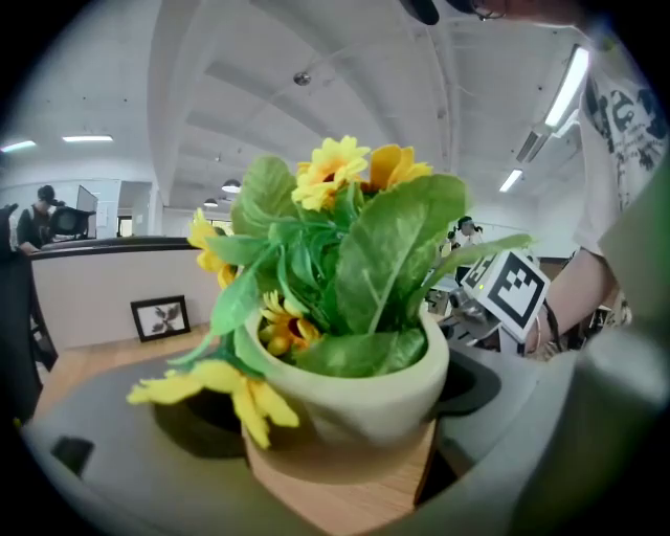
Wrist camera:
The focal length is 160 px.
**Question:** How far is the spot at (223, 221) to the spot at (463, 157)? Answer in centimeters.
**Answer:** 789.9cm

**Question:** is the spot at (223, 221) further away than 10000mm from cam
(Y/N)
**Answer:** N

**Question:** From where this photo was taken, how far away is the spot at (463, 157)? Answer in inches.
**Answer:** 110.8in

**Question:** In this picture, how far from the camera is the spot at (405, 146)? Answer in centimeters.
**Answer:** 315.3cm

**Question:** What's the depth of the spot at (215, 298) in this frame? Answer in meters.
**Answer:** 0.428m

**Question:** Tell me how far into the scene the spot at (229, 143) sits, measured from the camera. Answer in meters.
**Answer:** 2.878m

